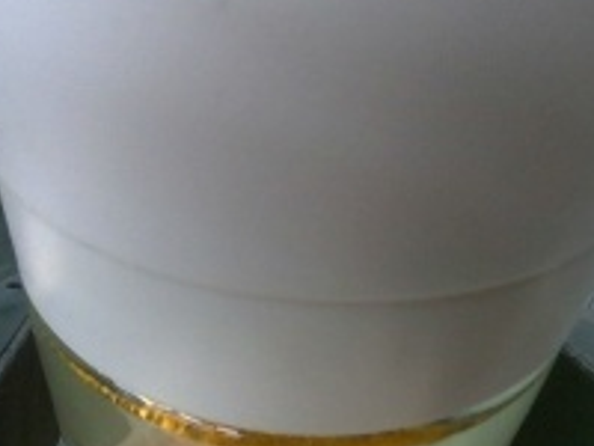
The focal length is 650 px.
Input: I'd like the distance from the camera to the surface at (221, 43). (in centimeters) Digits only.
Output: 3.8
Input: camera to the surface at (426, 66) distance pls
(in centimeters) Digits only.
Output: 4.0
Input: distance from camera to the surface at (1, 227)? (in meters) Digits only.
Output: 0.247
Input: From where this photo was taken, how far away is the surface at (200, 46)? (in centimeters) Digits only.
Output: 3.9
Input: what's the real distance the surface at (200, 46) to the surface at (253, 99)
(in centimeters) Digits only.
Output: 0.4
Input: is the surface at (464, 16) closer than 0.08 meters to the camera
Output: Yes
